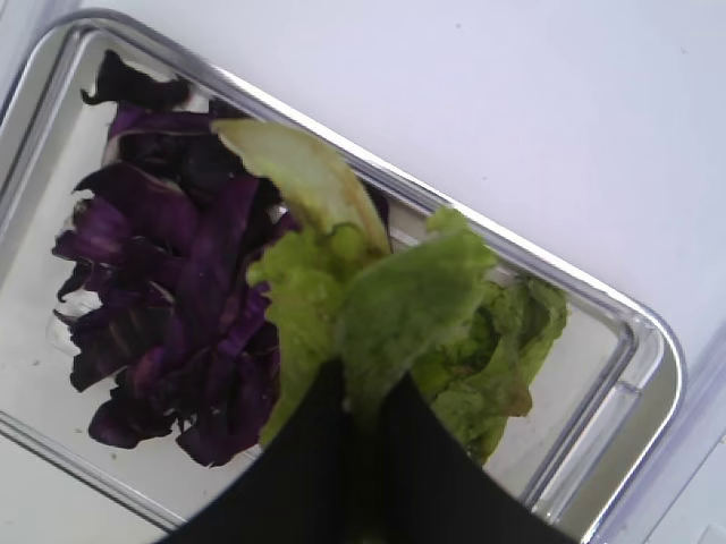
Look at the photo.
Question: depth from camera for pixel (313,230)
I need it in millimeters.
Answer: About 118mm.

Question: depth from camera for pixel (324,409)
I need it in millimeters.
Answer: About 95mm.

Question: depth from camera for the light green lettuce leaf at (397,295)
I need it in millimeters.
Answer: About 105mm.

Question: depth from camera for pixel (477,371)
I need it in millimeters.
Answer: About 191mm.

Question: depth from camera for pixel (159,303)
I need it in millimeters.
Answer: About 203mm.

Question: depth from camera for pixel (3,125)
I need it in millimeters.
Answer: About 212mm.

